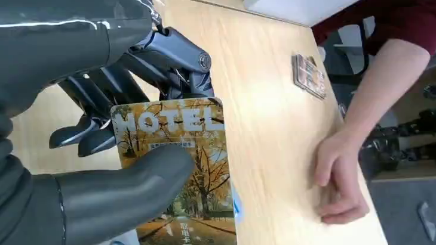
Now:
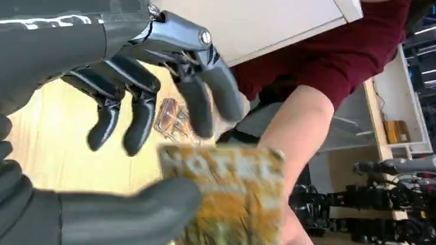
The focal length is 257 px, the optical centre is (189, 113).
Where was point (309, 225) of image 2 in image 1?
[385, 159]
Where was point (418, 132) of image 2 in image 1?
out of view
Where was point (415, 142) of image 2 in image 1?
out of view
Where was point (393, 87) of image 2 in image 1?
out of view
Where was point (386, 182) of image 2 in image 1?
out of view
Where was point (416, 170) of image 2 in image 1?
out of view
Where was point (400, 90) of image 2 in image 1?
out of view
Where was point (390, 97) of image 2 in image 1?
out of view
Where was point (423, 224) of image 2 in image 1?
out of view
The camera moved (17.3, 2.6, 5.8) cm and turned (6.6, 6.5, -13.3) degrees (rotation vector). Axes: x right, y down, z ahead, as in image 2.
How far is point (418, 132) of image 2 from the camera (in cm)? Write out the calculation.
In image 1: out of view, so can't triangulate
Estimated depth ≈ 201.8 cm
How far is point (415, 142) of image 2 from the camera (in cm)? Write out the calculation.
In image 1: out of view, so can't triangulate
Estimated depth ≈ 199.1 cm
